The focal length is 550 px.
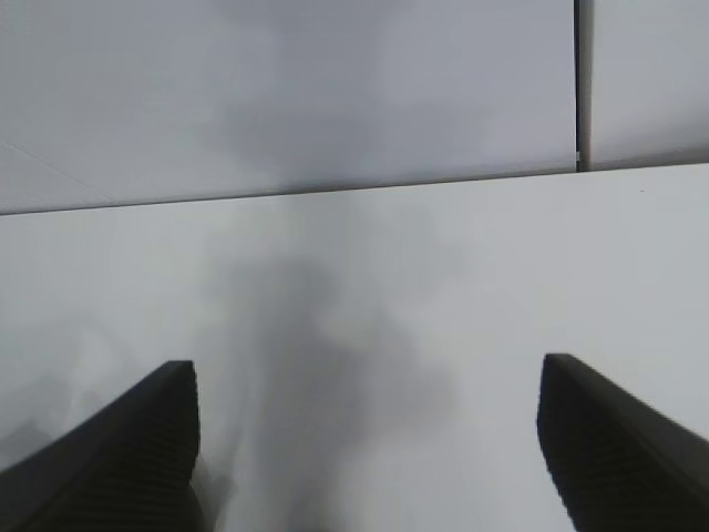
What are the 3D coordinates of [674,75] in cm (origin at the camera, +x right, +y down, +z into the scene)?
(23.2, -12.4, 40.6)

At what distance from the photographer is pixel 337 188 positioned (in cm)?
56.1

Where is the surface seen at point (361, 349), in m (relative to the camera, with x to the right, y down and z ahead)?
(0.006, 0.082, 0.443)

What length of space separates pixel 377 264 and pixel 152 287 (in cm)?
21.7

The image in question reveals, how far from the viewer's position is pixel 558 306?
0.423 meters

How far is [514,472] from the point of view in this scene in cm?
37.7

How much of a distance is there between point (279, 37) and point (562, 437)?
0.347m

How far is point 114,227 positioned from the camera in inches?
22.52

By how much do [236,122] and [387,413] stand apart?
26.9 centimetres

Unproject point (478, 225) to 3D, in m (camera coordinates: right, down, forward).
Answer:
(0.105, -0.018, 0.473)

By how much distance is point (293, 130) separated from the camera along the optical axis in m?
0.480

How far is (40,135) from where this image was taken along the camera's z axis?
50.3 cm

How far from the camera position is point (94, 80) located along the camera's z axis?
436 mm

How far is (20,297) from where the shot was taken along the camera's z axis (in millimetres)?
560

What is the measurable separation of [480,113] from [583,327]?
0.608 feet

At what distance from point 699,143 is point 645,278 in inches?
5.76

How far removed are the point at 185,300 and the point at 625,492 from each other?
18.39 inches

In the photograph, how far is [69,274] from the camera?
55.8cm
